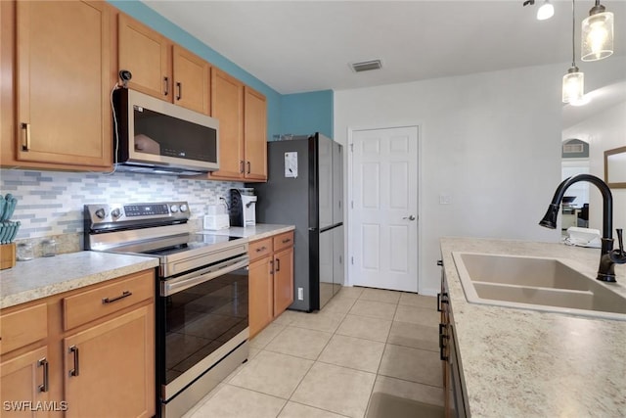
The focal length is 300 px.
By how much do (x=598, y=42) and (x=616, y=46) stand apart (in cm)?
223

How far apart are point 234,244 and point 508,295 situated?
1.56m

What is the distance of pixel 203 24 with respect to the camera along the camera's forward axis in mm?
2385

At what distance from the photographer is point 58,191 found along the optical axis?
164 cm

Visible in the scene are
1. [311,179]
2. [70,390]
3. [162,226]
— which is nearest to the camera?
[70,390]

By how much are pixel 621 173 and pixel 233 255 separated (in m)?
4.59

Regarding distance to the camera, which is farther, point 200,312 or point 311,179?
point 311,179

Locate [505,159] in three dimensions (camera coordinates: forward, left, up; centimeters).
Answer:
(324, -207, 54)

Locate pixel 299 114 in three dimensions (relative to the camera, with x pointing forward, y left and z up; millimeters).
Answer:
(3957, 173, 1244)

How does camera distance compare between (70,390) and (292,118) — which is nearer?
(70,390)

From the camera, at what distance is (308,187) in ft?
9.70

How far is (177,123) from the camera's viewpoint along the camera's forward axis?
196 cm

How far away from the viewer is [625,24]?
7.69 feet

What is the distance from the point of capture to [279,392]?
1863 mm

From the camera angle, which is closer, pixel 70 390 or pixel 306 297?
pixel 70 390

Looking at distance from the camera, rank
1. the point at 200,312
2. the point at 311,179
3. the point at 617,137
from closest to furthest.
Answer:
the point at 200,312 < the point at 311,179 < the point at 617,137

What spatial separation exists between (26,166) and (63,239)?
1.53 feet

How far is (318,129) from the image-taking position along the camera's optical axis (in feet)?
12.8

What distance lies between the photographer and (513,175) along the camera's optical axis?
10.6 ft

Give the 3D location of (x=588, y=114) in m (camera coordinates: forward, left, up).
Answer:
(4.07, -3.71, 1.28)

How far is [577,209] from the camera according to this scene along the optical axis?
15.4 ft

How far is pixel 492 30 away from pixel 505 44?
1.06ft

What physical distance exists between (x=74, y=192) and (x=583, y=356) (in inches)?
88.0
